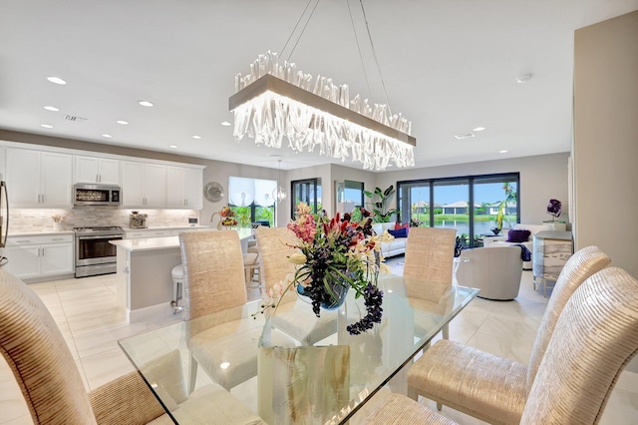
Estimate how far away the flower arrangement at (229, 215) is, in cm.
399.2
